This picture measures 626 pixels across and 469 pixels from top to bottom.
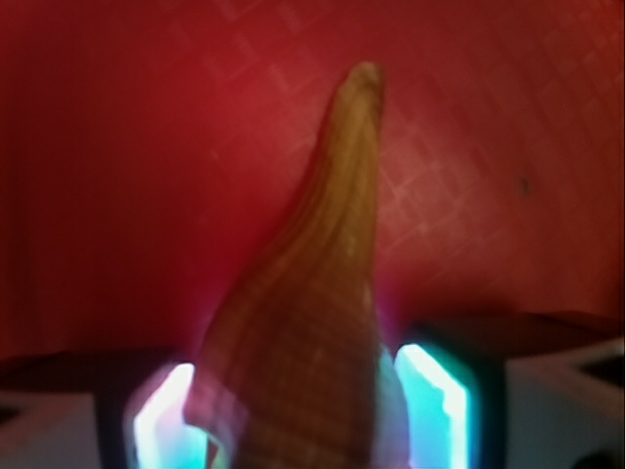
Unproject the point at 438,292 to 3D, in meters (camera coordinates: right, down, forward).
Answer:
(0.031, 0.012, 0.070)

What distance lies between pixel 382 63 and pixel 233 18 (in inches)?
1.24

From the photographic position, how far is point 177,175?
6.5 centimetres

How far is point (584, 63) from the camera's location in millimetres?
66

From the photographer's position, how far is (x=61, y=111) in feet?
0.201

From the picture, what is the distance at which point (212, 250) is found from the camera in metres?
0.067

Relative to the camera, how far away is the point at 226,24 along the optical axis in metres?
0.062

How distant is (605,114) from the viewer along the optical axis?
68 millimetres

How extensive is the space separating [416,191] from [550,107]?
0.037 meters

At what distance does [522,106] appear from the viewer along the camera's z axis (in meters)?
0.067

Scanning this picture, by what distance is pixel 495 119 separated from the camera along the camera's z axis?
0.220ft

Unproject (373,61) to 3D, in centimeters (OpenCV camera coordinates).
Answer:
(1.6, -3.7, 6.4)

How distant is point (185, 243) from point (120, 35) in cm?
4.4

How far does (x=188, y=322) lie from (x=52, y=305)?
0.098 ft

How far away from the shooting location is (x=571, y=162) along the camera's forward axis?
2.71 inches

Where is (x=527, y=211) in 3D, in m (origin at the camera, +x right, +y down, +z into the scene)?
(0.052, -0.006, 0.070)

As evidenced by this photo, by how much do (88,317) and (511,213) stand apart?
9.5 centimetres
